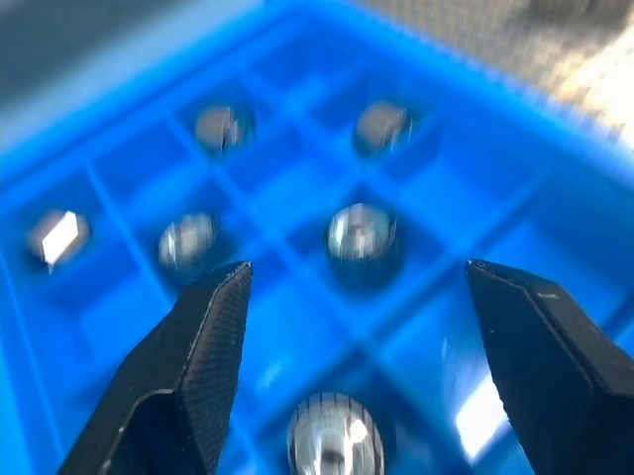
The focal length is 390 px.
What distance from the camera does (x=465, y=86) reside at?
162 millimetres

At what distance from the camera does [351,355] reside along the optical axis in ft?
0.442

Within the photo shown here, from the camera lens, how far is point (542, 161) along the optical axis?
0.146 meters

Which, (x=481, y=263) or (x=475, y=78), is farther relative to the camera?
(x=475, y=78)

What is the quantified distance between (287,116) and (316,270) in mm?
86

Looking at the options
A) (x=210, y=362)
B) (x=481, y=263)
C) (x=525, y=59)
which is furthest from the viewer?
(x=525, y=59)

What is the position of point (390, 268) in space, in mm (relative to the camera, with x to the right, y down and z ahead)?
(29, 11, 154)

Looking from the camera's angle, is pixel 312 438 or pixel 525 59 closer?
pixel 312 438

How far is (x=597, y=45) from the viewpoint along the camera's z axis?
228 mm

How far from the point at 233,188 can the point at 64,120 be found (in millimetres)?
108

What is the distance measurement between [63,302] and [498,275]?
17.7cm

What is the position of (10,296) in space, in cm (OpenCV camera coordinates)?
(-11.8, 2.1, 14.7)

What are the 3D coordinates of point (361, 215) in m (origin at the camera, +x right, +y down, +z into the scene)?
(0.017, -0.011, 0.157)

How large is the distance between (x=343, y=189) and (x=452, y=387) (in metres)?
0.090

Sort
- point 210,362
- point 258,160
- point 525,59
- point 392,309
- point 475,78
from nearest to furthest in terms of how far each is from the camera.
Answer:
point 210,362, point 392,309, point 475,78, point 258,160, point 525,59

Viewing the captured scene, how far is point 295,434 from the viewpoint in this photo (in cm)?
11.7

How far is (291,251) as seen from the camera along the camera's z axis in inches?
6.24

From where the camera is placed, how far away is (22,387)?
0.394 ft

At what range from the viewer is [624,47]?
8.79 inches

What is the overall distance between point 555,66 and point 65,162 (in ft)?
0.924

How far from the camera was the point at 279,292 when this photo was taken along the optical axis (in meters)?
0.166

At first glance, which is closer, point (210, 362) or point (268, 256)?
point (210, 362)

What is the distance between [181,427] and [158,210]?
14.0 centimetres
